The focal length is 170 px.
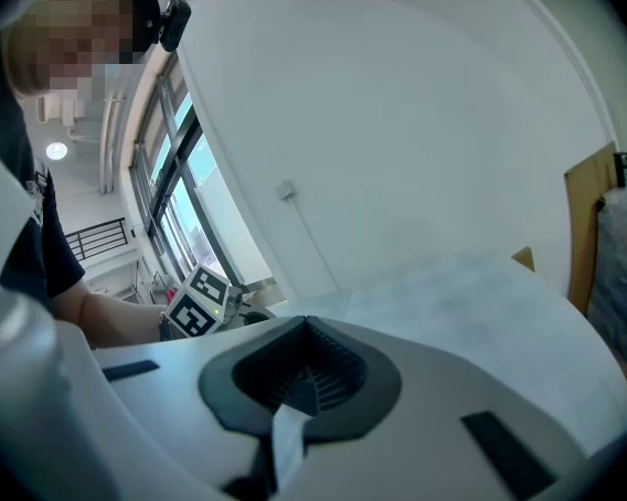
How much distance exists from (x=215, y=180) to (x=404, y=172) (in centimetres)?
172.2

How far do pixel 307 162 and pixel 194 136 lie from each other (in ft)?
5.66

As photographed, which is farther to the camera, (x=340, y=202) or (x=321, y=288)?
(x=321, y=288)

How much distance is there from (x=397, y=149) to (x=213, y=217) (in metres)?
1.89

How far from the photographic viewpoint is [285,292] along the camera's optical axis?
3.545ft

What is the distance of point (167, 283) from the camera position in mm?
2491

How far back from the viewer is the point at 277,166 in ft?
2.65

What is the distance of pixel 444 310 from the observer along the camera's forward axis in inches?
10.92

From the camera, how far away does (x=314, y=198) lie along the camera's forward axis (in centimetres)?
79.5

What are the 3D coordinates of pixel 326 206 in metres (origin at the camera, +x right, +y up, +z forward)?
(0.062, 0.210, 0.786)

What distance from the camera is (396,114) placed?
512 millimetres

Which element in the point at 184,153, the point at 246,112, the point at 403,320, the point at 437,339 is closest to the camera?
the point at 437,339

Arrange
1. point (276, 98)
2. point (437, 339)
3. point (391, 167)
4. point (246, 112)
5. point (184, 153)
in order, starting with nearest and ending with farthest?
1. point (437, 339)
2. point (391, 167)
3. point (276, 98)
4. point (246, 112)
5. point (184, 153)

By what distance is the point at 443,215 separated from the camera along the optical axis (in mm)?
585

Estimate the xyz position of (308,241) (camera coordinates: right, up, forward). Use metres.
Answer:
(-0.027, 0.050, 0.893)

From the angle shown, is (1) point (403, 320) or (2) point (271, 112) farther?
(2) point (271, 112)

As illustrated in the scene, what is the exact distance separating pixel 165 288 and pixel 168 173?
203.6cm

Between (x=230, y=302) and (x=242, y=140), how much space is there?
1.00 m

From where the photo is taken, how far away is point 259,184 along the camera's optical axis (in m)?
0.89

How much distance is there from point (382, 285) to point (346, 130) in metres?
0.64

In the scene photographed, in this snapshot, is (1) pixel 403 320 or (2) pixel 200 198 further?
(2) pixel 200 198

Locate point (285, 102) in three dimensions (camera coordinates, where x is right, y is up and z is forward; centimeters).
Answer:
(-14.0, 75.4, 66.0)

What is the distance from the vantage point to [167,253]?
8.456 feet
